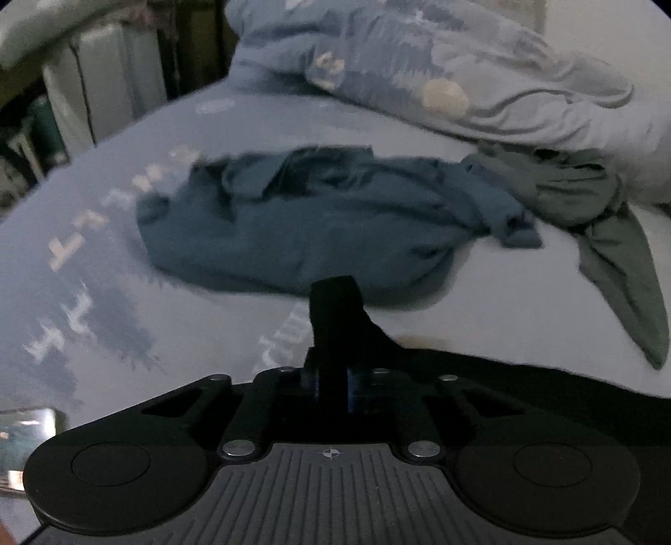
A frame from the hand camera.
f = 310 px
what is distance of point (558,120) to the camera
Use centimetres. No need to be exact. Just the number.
40
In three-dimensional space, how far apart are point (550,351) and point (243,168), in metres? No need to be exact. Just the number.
0.35
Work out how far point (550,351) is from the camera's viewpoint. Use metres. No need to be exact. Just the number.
0.22
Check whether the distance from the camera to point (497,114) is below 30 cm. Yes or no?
No
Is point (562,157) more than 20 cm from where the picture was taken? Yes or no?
Yes
